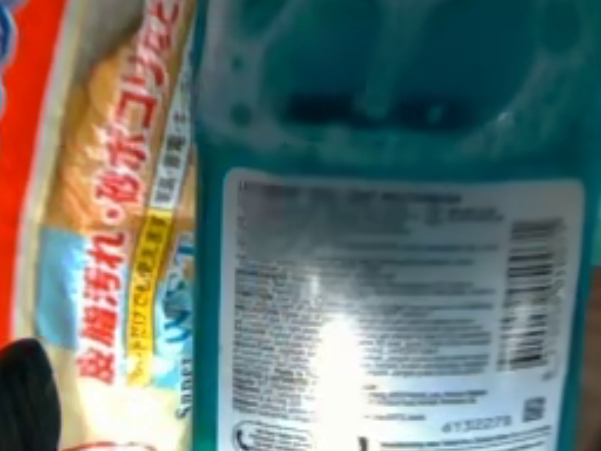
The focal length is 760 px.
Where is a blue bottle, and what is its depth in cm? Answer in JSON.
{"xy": [419, 38], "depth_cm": 10.7}
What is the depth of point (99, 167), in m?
0.124
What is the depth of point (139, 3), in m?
0.120
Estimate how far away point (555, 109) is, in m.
0.110
